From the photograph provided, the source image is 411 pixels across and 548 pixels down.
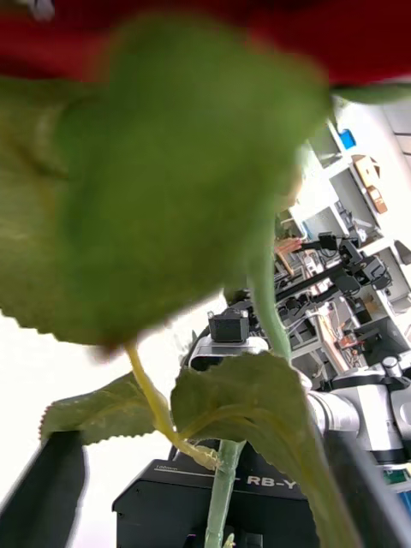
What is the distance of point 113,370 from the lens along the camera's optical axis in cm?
53.5

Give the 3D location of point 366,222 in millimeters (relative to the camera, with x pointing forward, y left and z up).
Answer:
(5024, -2440, 783)

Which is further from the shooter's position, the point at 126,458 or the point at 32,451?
the point at 126,458

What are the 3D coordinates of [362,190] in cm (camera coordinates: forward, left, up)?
(494.3, -235.2, 124.0)

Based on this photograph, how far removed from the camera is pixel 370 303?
4.83m

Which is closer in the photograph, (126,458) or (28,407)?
(28,407)

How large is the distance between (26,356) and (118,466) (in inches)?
7.68

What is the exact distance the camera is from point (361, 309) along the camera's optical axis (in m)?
4.81

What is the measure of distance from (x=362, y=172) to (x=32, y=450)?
5.42m

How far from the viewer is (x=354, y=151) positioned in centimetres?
492.4

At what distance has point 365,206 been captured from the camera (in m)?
5.01

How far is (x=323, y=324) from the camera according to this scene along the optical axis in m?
2.88

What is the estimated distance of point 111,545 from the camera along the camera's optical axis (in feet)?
1.30

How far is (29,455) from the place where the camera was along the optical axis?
0.36 metres

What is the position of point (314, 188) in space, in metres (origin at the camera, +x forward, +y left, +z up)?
(2.927, -0.970, 0.747)

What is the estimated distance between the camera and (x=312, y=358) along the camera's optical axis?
4.76m

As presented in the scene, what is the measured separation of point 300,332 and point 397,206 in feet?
8.07

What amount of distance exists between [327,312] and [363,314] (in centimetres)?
178.9

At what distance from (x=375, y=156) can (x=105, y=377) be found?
18.124 feet

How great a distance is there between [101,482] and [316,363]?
15.670ft
